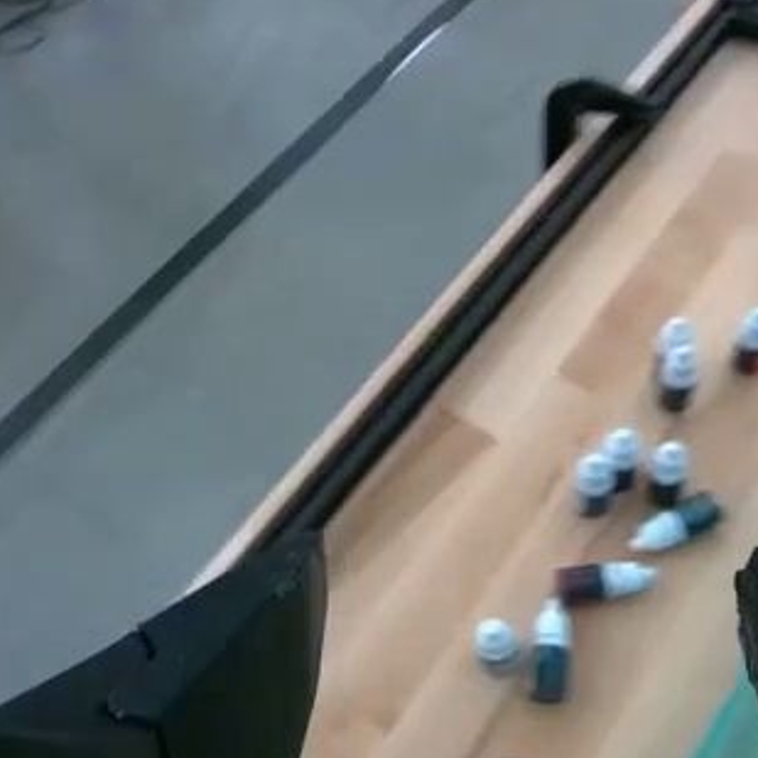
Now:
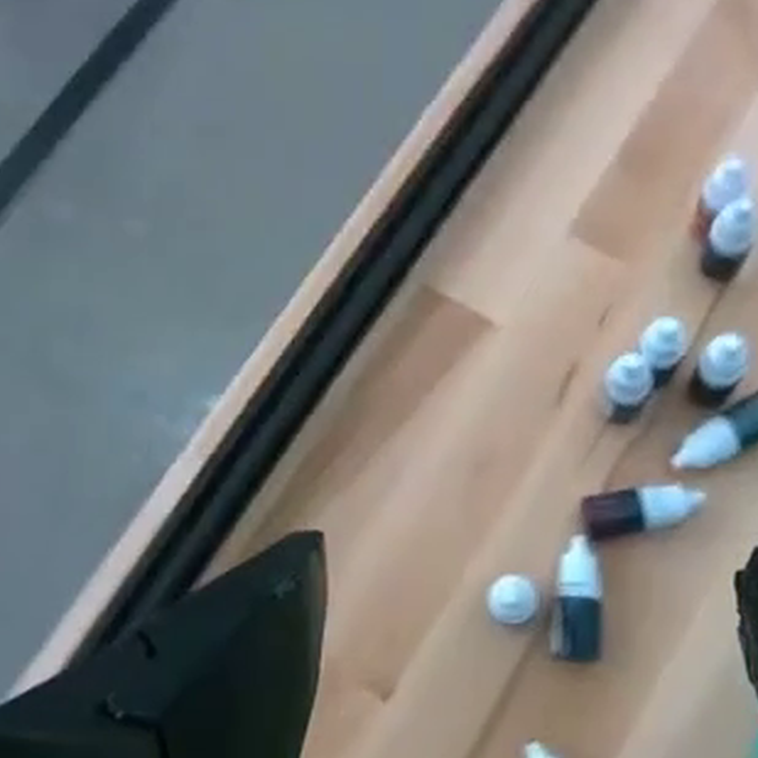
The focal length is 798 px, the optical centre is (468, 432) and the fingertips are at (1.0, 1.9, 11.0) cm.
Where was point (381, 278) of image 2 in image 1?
[408, 401]
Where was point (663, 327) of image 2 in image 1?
[621, 435]
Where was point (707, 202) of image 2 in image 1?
[660, 349]
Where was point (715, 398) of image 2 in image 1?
[667, 497]
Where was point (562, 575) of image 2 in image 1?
[539, 627]
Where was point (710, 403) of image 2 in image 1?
[665, 503]
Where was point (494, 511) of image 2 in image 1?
[486, 580]
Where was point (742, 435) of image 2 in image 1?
[687, 525]
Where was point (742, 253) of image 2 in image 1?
[687, 388]
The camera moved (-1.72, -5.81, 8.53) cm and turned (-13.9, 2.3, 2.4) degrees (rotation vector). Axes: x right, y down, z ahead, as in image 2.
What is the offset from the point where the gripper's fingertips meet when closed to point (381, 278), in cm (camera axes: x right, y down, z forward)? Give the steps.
Same point in image 1: (408, 401)
Lens distortion: small
With the camera's turn undone = (408, 401) rotated by (13.9, -2.3, -2.4) degrees = (367, 204)
Shift in y = 204 - 278 = -74 px
Pixels from centre = 204 - 432 = -228 px
Depth = (focal length × move down - pixels from centre × move ahead) / shift = (798 × (-5.81) - (-228) × 8.53) / (-74) = (-4636.38 - (-1944.84)) / (-74) = -2691.54 / (-74) = 36.4 cm
Right of the camera = (x - centre x) × depth / focal length = (381 - 468) × 36.4 / 798 = -4.0 cm
Down from the camera = (y - centre y) × depth / focal length = (278 - 432) × 36.4 / 798 = -7.0 cm
Offset = (right, down, depth) - fingertips = (-4.0, -7.0, 36.4) - (1.0, 1.9, 11.0) = (-5.0, -8.9, 25.4) cm
Is that point where the fingertips would close? no
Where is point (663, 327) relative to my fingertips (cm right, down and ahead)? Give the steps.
Same point in image 1: (621, 435)
Lens distortion: small
With the camera's turn undone = (621, 435) rotated by (13.9, -2.3, -2.4) degrees = (588, 232)
Shift in y = 232 - 327 = -95 px
Pixels from centre = 232 - 432 = -200 px
Depth = (focal length × move down - pixels from centre × move ahead) / shift = (798 × (-5.81) - (-200) × 8.53) / (-95) = (-4636.38 - (-1706)) / (-95) = -2930.38 / (-95) = 30.8 cm
Right of the camera = (x - centre x) × depth / focal length = (663 - 468) × 30.8 / 798 = 7.5 cm
Down from the camera = (y - centre y) × depth / focal length = (327 - 432) × 30.8 / 798 = -4.1 cm
Offset = (right, down, depth) - fingertips = (7.5, -4.1, 30.8) - (1.0, 1.9, 11.0) = (6.5, -6.0, 19.8) cm
Is that point where the fingertips would close? no
